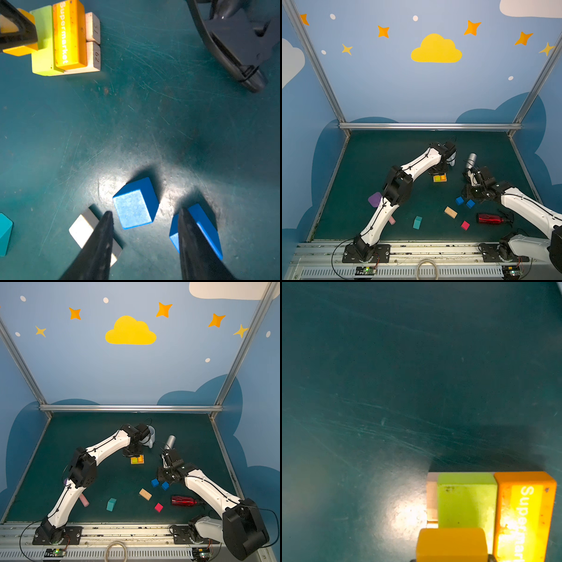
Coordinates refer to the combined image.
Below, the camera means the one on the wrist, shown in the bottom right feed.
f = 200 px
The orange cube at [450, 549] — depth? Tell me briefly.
Approximately 0.079 m.
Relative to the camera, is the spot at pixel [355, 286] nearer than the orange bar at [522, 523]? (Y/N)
N.
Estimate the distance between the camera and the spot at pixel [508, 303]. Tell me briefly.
0.105 m.
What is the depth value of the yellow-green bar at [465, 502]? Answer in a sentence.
Its depth is about 0.095 m.
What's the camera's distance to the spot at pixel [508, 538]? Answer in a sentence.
It's 0.095 m away.
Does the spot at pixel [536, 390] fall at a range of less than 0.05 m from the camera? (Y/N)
N.
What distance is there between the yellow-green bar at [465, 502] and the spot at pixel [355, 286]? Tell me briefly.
approx 0.115 m
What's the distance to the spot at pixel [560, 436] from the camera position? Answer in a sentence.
That's 0.110 m.
